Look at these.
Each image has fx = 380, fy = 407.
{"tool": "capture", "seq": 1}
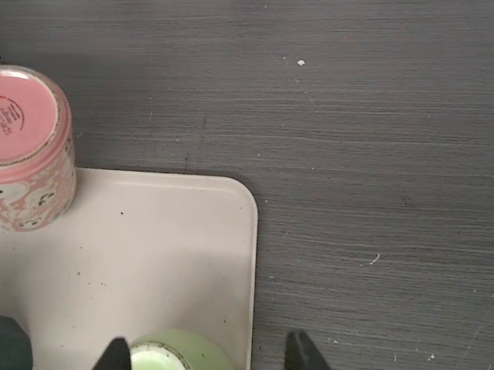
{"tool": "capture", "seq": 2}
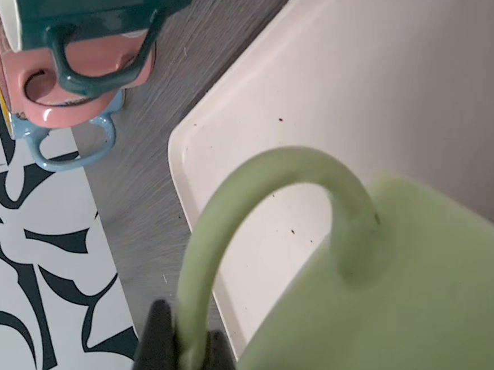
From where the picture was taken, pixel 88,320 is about 687 mm away.
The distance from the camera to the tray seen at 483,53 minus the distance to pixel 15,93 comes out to -121 mm.
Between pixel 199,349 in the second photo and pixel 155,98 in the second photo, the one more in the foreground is pixel 199,349 in the second photo.
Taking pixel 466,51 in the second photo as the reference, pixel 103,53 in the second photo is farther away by 143 mm.
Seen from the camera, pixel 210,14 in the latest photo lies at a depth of 232 mm.
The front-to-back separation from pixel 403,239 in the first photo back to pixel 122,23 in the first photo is 116 mm.
